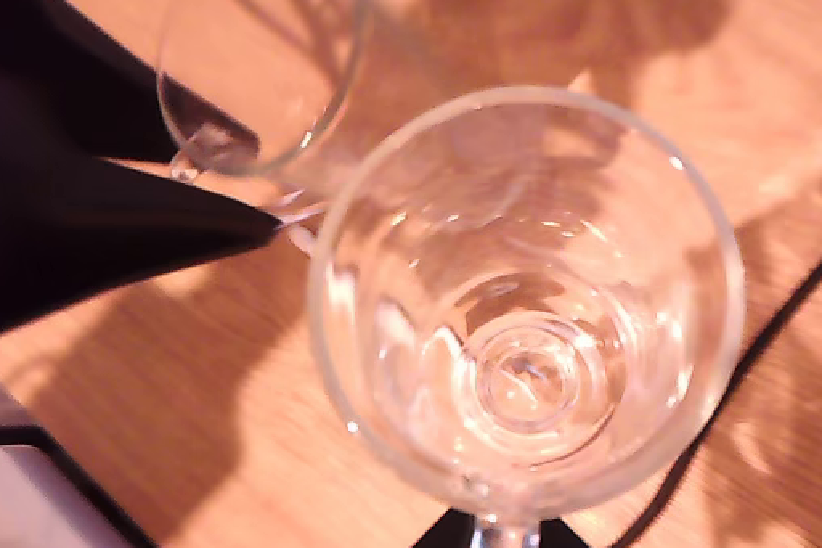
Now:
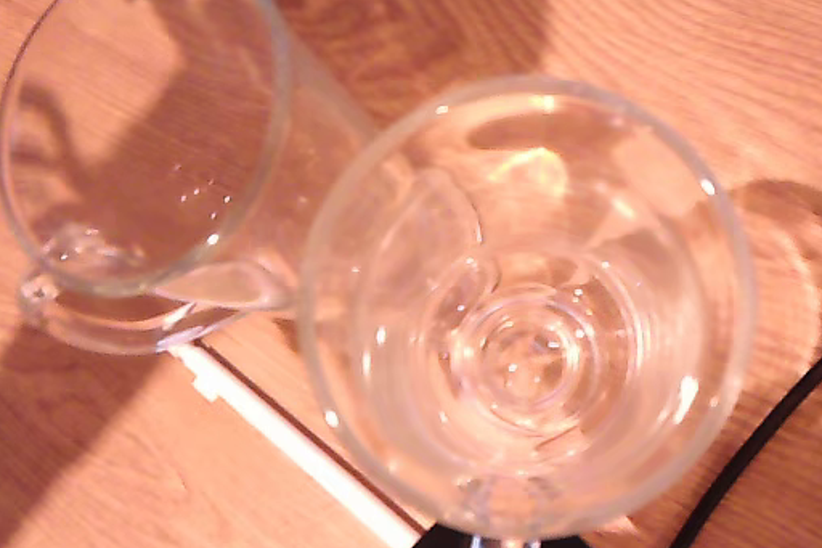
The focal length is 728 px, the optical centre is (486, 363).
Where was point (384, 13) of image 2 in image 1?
out of view
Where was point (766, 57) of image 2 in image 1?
out of view
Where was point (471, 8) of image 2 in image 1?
out of view
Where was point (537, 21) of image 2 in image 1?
out of view
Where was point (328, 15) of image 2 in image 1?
out of view
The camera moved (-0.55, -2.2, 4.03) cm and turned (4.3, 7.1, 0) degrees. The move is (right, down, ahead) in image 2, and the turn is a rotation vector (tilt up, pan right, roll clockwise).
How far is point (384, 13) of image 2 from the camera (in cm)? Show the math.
Same point in image 1: out of view, so can't triangulate
Depth by eye ≈ 24.7 cm
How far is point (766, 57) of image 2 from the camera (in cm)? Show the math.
Same point in image 1: out of view, so can't triangulate
Depth by eye ≈ 20.7 cm
